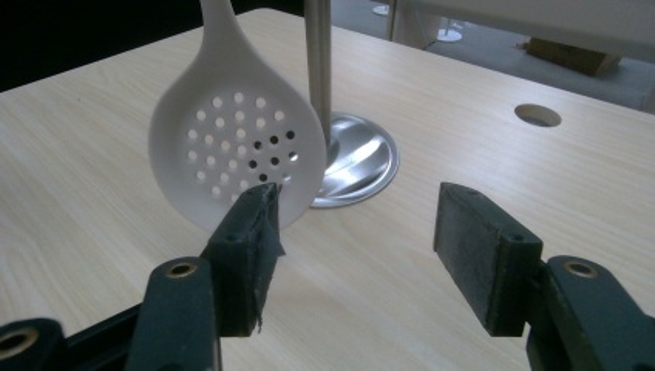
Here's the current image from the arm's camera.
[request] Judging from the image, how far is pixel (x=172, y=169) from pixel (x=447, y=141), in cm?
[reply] Around 26.4 centimeters.
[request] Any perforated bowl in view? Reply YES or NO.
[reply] YES.
